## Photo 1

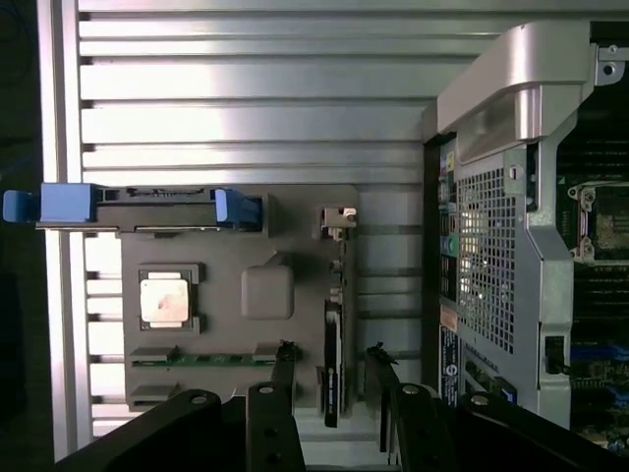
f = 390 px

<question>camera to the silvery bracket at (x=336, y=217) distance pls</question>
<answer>Approximately 23.7 centimeters.</answer>
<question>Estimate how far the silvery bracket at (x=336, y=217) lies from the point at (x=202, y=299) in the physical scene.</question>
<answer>Approximately 18.2 centimeters.</answer>
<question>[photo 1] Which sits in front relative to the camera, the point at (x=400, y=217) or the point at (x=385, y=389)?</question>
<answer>The point at (x=385, y=389).</answer>
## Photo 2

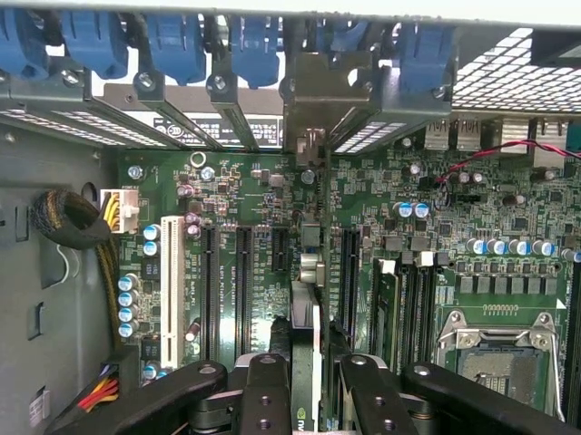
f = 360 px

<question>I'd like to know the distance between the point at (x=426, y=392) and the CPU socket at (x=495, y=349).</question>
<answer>Approximately 15.6 centimeters.</answer>
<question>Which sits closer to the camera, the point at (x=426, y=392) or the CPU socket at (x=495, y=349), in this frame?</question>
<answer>The point at (x=426, y=392).</answer>
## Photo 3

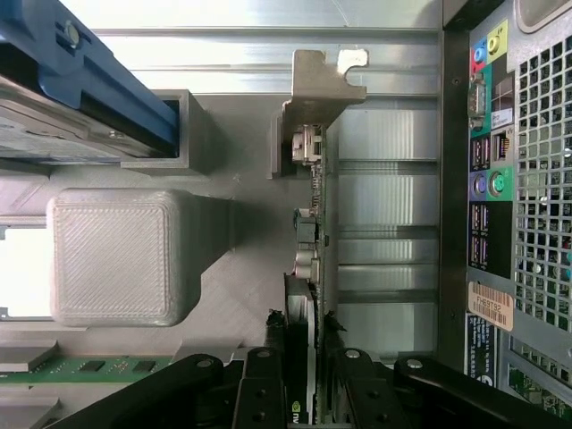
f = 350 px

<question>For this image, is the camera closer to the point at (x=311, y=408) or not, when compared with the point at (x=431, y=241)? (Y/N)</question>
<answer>Y.</answer>
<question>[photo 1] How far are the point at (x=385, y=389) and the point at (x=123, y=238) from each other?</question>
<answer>Approximately 31.8 centimeters.</answer>
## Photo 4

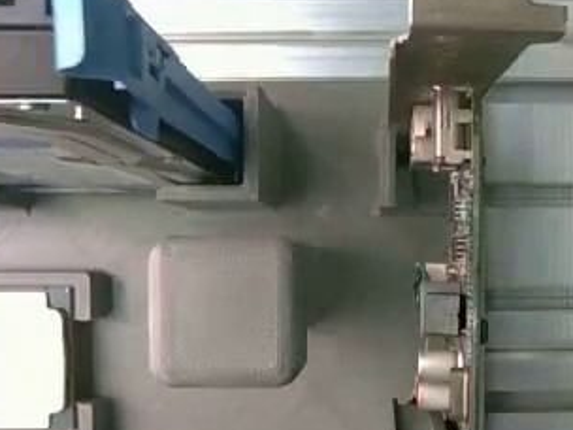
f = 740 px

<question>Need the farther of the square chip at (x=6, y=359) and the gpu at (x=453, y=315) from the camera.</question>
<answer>The square chip.</answer>
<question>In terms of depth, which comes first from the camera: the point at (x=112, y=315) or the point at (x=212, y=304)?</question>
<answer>The point at (x=212, y=304).</answer>
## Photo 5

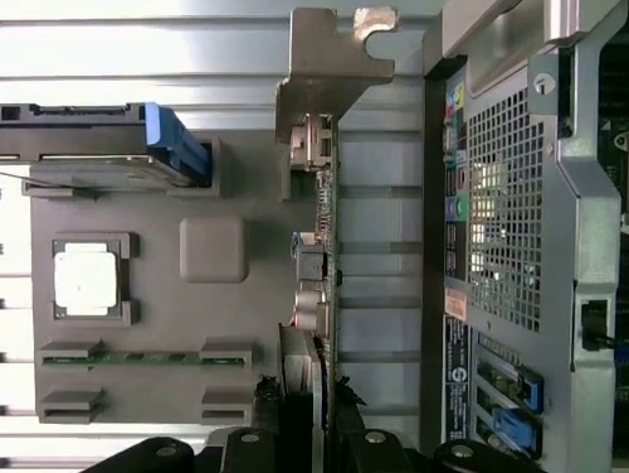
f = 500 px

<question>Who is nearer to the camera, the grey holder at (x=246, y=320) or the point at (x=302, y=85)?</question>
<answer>The point at (x=302, y=85).</answer>
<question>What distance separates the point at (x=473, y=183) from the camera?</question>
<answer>Approximately 29.9 centimeters.</answer>
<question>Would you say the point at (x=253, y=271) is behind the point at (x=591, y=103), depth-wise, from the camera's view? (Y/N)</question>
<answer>Y.</answer>
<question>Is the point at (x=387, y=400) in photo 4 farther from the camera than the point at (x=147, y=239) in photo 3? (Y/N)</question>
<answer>Y.</answer>
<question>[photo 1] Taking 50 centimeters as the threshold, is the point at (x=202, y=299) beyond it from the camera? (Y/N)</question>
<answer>N.</answer>
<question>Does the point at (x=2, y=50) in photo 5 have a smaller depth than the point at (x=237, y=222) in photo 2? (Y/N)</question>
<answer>N.</answer>
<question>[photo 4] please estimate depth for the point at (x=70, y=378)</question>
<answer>Approximately 27.9 centimeters.</answer>
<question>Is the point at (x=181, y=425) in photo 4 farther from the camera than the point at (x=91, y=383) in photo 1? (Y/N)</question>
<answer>N.</answer>
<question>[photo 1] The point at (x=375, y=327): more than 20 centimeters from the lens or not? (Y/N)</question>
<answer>Y.</answer>
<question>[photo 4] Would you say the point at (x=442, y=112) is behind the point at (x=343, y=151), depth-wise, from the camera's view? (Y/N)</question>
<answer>N.</answer>
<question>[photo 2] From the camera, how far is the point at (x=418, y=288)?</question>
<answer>Approximately 21.3 centimeters.</answer>
